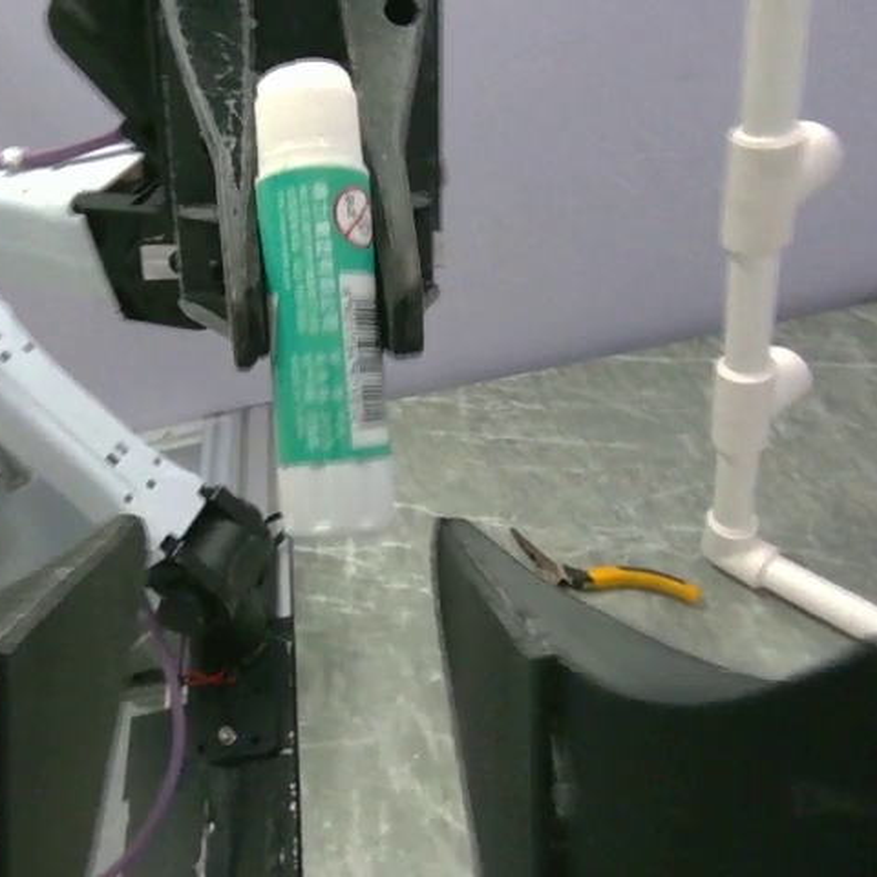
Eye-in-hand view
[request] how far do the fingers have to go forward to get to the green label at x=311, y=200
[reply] Around 1.1in
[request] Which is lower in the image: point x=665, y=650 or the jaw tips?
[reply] Point x=665, y=650
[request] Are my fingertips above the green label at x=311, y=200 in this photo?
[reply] No
